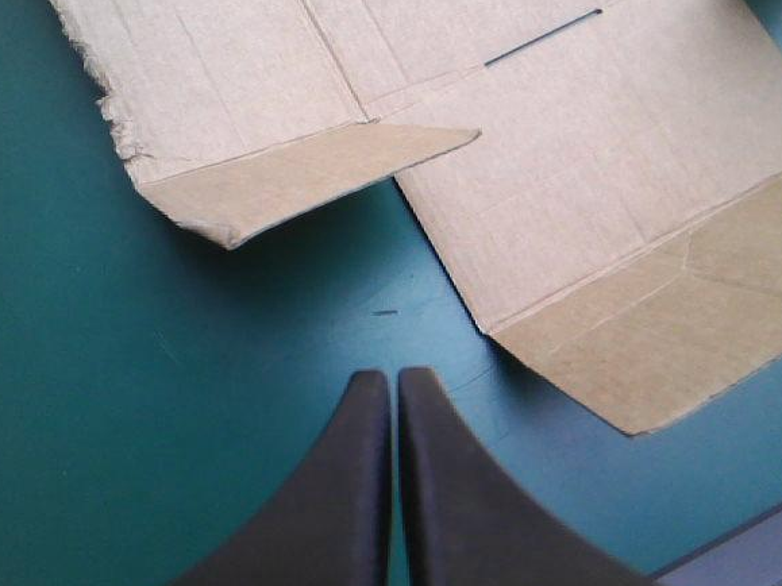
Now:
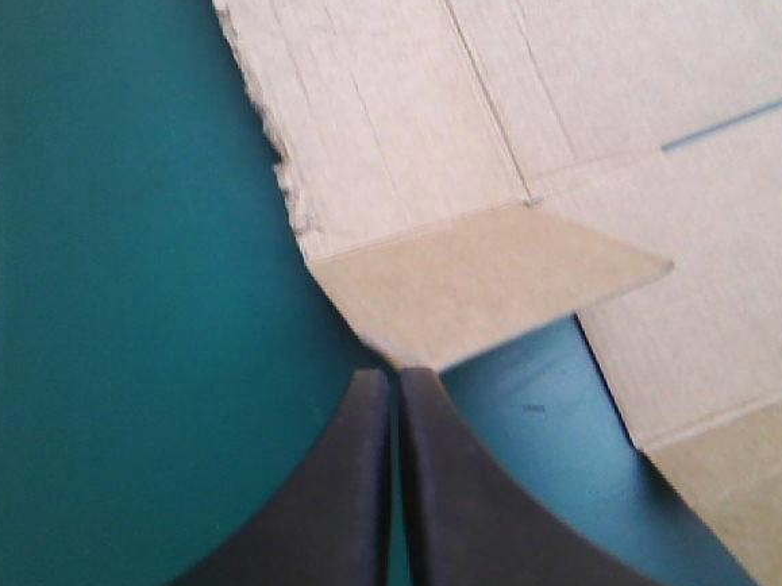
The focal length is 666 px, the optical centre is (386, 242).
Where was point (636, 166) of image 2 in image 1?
[461, 80]
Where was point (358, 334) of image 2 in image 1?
[177, 221]
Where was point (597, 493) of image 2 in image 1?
[451, 382]
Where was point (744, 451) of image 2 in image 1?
[576, 317]
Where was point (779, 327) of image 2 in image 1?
[602, 210]
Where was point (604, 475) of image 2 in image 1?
[456, 365]
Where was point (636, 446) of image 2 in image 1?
[482, 331]
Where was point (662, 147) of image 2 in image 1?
[485, 63]
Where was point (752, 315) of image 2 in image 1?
[577, 202]
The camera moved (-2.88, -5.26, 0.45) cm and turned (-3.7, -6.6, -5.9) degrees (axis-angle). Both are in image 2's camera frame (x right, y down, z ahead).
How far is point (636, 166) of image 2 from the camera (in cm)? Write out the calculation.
Match in image 1: (461, 80)
Lens distortion: small
Without the rotation = (461, 80) rotated by (3.7, 6.6, 5.9) degrees = (561, 43)
Disparity in y = 43 − 166 = -123 px
Pixels from centre = 43 − 242 = -199 px
Depth = (focal length × move down − pixels from centre × move ahead) / disparity = (666 × (-5.26) − (-199) × 0.45) / (-123) = (-3503.16 − (-89.55)) / (-123) = -3413.61 / (-123) = 27.8 cm
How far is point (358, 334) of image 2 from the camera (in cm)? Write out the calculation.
Match in image 1: (177, 221)
Lens distortion: small
Without the rotation = (177, 221) rotated by (3.7, 6.6, 5.9) degrees = (263, 162)
Disparity in y = 162 − 334 = -172 px
Pixels from centre = 162 − 242 = -80 px
Depth = (focal length × move down − pixels from centre × move ahead) / disparity = (666 × (-5.26) − (-80) × 0.45) / (-172) = (-3503.16 − (-36)) / (-172) = -3467.16 / (-172) = 20.2 cm
